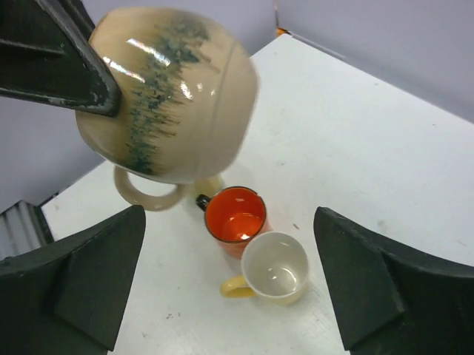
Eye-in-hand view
If the camera's view of one object were obstructed by the other after lining them up, which would be doing the obstructing, the cream mug located at column 185, row 75 or the orange mug located at column 235, row 218? -> The cream mug.
If the yellow mug located at column 275, row 265 were nudged slightly rightward in the image, would it get farther sideways from the cream mug located at column 185, row 75? -> Yes.
Which is nearer to bumping into the top border of the picture: the cream mug located at column 185, row 75 or the yellow mug located at column 275, row 265? -> The cream mug.
If the yellow mug located at column 275, row 265 were moved slightly leftward in the frame, would it get farther from the cream mug located at column 185, row 75 in the image? -> No.
Applying a synthetic depth-of-field filter focused right near the lens, which would lose less detail, the orange mug located at column 235, row 218 or the cream mug located at column 185, row 75? -> The cream mug.
